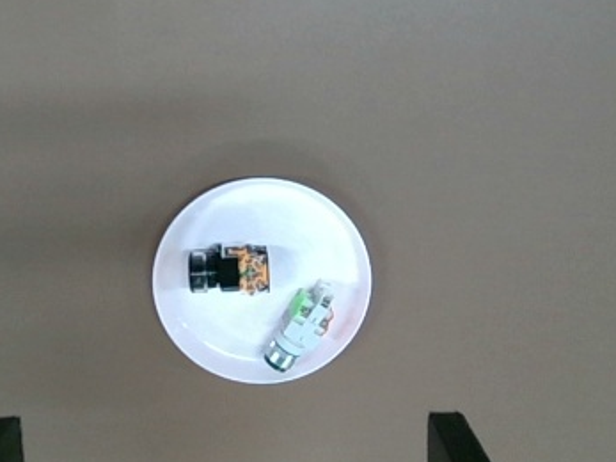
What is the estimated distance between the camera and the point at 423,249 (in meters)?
0.60

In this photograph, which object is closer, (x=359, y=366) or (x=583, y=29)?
(x=583, y=29)

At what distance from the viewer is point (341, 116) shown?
564 mm

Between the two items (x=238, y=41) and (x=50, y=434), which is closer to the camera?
(x=238, y=41)

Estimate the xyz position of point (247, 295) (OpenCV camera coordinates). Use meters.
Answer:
(-0.053, 0.055, 0.597)

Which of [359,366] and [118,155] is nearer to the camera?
[118,155]

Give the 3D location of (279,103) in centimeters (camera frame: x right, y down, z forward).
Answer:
(-2.4, -10.4, 55.7)

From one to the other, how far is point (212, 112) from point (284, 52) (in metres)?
0.08

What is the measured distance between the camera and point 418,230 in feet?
1.96

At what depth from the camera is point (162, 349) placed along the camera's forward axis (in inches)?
24.13

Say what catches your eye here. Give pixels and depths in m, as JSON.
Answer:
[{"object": "switch", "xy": [229, 269], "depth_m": 0.568}]

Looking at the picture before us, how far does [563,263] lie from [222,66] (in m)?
0.34

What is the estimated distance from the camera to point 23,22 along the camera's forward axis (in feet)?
1.71

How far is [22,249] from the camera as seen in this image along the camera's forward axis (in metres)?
0.58

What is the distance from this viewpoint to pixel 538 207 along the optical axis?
0.60m

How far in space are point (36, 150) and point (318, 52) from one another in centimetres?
24.6

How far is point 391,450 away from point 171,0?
447 millimetres

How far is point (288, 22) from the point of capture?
0.54 meters
